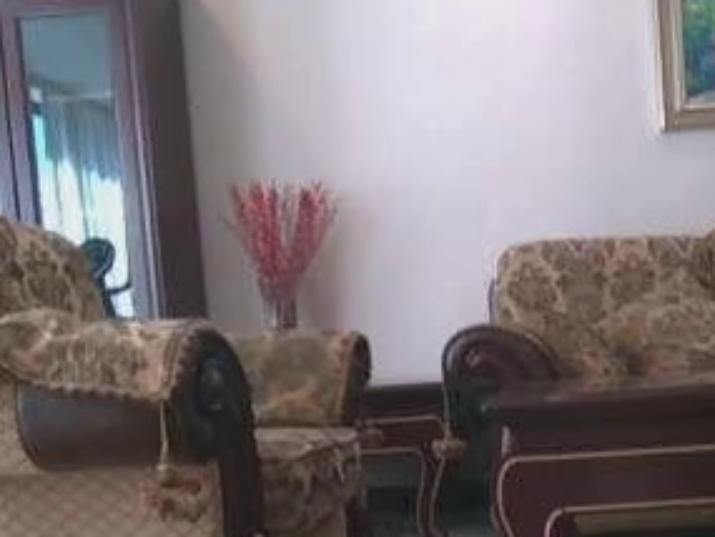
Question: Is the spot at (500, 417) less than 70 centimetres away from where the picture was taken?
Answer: nope

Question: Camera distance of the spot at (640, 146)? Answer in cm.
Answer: I'd estimate 367 centimetres.

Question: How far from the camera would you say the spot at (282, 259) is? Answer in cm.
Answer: Approximately 377 centimetres.

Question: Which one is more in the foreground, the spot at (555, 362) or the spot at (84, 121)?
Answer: The spot at (555, 362) is the nearer one.

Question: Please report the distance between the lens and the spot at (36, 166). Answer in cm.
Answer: About 375 centimetres from the camera.

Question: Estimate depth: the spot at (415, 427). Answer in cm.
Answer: It's roughly 293 centimetres from the lens.

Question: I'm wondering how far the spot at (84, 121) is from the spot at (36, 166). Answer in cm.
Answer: ~23 centimetres

